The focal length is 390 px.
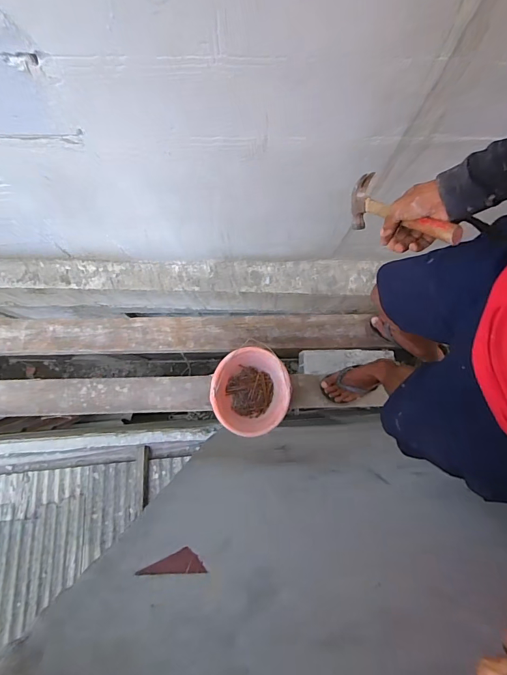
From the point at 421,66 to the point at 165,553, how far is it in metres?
0.834

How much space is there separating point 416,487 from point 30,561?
242.7cm

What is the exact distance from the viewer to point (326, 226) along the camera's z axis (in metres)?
1.158

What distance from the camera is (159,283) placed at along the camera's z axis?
1.530m

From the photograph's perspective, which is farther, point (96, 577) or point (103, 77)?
point (103, 77)

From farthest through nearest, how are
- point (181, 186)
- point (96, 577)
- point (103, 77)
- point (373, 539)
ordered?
point (181, 186), point (103, 77), point (373, 539), point (96, 577)

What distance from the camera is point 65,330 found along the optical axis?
1.257m

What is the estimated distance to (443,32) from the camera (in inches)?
21.89

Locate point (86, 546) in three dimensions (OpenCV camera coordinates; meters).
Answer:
(-0.969, 1.194, 2.326)

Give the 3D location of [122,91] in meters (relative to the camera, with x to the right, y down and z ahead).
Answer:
(-0.229, -0.431, 0.661)

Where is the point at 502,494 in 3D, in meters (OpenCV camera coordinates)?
(0.339, 0.212, 0.547)

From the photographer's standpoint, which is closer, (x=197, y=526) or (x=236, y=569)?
(x=236, y=569)

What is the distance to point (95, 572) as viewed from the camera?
1.659 feet

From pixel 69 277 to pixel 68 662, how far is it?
1392 millimetres

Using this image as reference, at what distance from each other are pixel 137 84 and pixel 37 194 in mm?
517

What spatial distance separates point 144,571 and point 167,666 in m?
0.178

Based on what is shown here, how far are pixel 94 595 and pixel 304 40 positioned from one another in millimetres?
773

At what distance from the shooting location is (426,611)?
0.381 meters

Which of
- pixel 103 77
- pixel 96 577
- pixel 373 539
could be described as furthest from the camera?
pixel 103 77

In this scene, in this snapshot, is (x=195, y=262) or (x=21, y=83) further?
(x=195, y=262)

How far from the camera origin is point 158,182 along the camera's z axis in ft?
3.114

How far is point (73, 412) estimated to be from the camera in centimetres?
125.1

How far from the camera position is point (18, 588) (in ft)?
7.492
